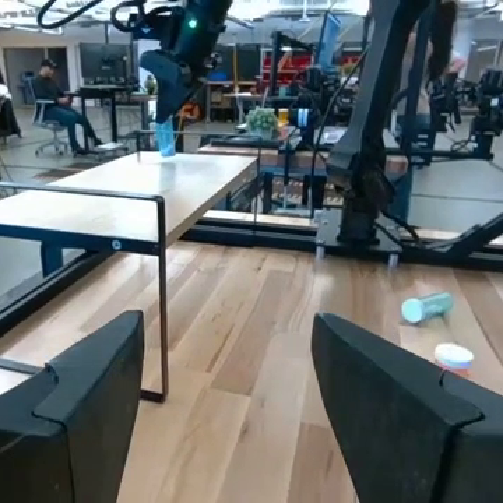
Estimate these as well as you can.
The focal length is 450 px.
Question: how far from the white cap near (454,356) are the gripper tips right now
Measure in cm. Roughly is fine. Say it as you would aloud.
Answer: thirty centimetres

